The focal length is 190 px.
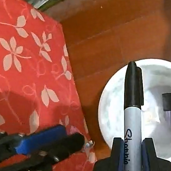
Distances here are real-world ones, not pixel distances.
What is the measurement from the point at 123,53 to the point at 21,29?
0.29m

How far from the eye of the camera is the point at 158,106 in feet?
1.51

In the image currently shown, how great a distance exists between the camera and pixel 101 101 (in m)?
0.35

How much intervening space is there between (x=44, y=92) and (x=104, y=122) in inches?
6.63

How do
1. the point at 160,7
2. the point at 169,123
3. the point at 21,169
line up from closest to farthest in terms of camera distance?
1. the point at 21,169
2. the point at 169,123
3. the point at 160,7

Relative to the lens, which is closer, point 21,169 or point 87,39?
point 21,169

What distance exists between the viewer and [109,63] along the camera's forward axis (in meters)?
0.56

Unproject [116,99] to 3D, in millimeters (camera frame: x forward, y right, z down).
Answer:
(383, 63, 28)

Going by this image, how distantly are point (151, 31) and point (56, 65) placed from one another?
0.28 m

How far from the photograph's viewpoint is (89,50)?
59.7 centimetres

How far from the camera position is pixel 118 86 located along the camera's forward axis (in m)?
0.36

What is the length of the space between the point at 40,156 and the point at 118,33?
1.593 ft

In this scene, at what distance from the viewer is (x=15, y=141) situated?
17.2cm

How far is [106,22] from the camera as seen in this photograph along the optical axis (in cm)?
58.5

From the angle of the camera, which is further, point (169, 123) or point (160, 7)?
point (160, 7)

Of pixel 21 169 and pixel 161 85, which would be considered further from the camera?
pixel 161 85

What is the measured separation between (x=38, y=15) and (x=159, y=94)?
402 millimetres

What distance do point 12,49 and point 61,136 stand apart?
0.881 ft

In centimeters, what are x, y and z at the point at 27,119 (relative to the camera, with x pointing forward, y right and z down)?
(36.3, -11.5, 6.3)

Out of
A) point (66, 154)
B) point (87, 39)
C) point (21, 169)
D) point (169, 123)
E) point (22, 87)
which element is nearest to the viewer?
point (21, 169)

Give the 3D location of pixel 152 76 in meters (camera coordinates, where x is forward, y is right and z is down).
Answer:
(0.390, 0.141, -0.019)

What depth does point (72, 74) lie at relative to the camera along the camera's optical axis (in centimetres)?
61.1

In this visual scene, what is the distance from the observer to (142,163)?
0.344 ft
